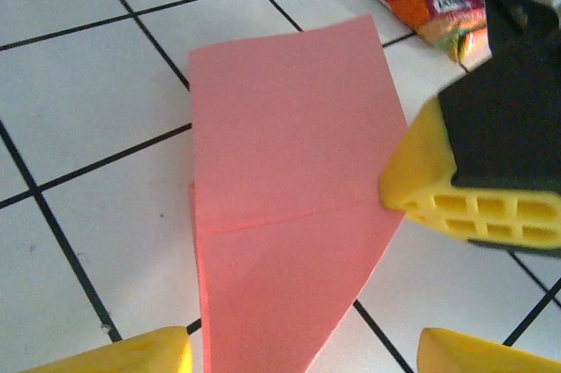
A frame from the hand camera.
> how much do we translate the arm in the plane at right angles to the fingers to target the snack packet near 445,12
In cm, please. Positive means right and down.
[+10.9, -8.3]
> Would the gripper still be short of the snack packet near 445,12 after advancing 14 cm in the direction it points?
yes
